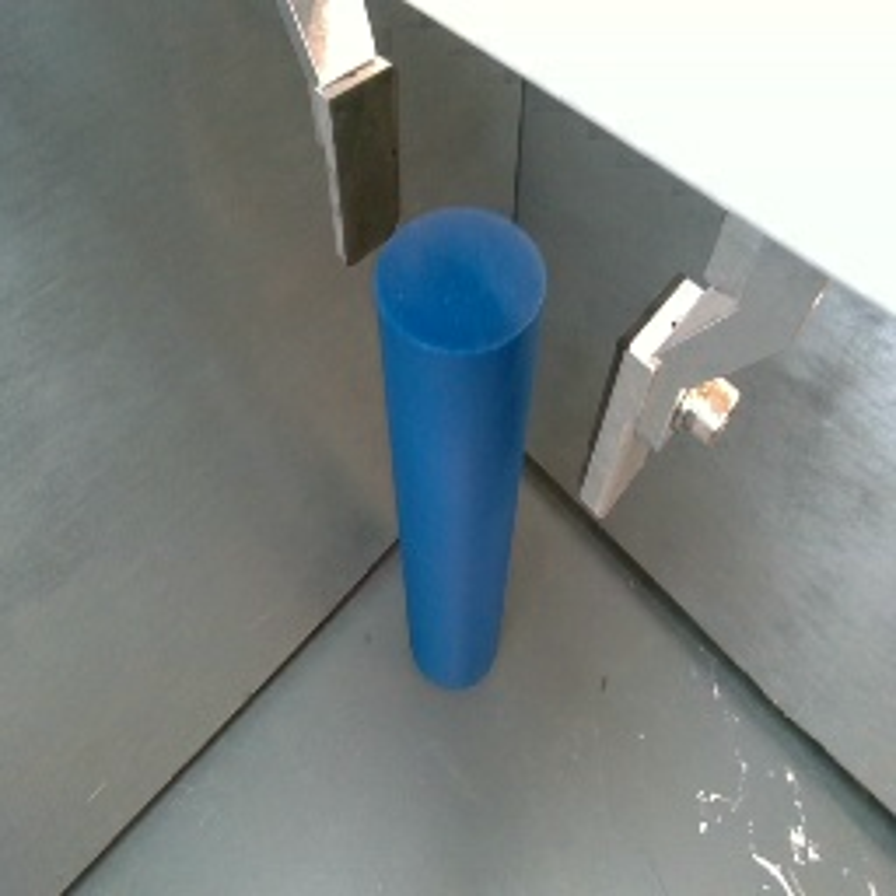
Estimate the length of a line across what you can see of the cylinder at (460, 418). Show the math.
Actual size: about 15.0 cm
Edges: (460, 211), (460, 687)
Apparent size = 687 - 211 = 476 px
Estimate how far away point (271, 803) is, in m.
0.215
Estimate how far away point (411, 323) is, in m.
0.121
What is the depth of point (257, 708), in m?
0.232
